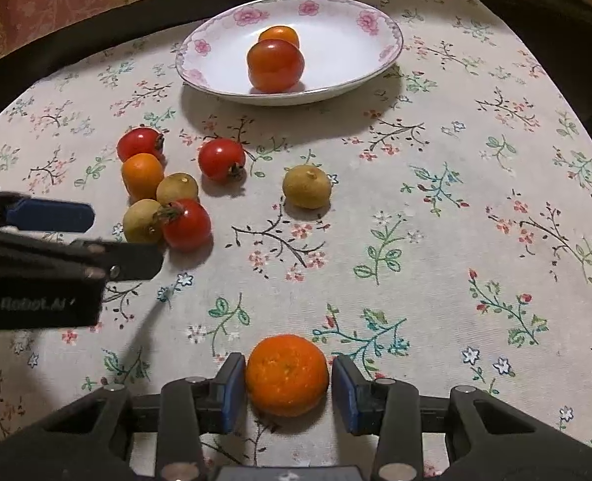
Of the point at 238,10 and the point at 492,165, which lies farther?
the point at 238,10

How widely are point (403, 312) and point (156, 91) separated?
278mm

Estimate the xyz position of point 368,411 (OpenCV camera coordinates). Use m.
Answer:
(0.020, 0.046, 0.092)

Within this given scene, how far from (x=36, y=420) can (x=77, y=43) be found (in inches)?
16.68

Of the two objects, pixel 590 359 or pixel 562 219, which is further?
pixel 562 219

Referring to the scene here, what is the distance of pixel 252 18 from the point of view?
314 mm

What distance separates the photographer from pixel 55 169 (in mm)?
263

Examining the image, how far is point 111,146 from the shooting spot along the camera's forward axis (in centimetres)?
26.7

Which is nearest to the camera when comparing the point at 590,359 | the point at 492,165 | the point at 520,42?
the point at 590,359

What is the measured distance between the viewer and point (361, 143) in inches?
9.38

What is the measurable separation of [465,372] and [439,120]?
176 mm

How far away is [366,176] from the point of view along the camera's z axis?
0.730 ft

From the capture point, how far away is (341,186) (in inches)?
8.69

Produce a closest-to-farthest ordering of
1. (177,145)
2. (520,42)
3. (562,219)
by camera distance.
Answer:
(562,219) < (177,145) < (520,42)

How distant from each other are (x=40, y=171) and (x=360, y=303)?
0.931ft

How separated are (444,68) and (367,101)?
3.62 inches

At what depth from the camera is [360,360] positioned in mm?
166

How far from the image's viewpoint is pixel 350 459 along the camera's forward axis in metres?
0.14

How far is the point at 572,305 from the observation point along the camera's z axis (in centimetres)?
16.5

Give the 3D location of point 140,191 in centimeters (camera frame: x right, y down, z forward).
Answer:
(-9.6, -3.2, 21.5)

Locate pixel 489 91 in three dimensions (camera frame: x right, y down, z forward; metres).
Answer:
(0.160, -0.128, 0.262)

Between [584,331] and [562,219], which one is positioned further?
[562,219]
